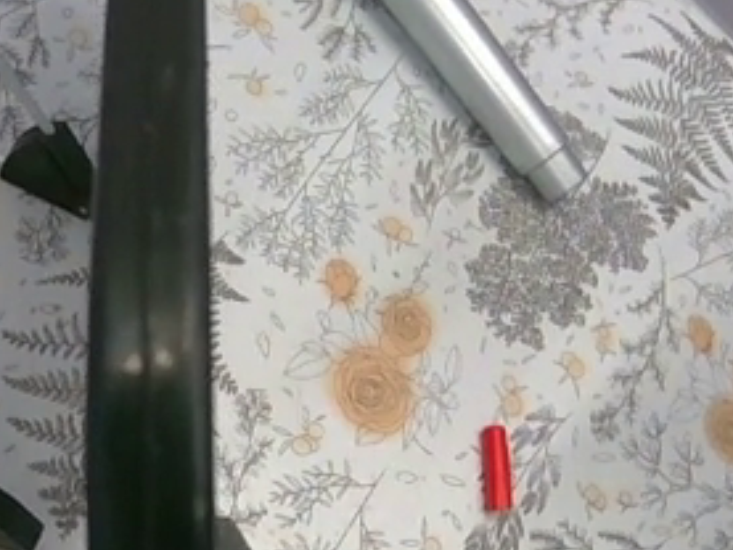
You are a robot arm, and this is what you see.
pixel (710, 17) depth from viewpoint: 76.9 centimetres
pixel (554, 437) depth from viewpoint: 53.2 centimetres
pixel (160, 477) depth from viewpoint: 7.1 centimetres
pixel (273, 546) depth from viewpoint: 43.8 centimetres
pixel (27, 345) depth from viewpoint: 41.9 centimetres
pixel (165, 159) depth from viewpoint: 8.2 centimetres
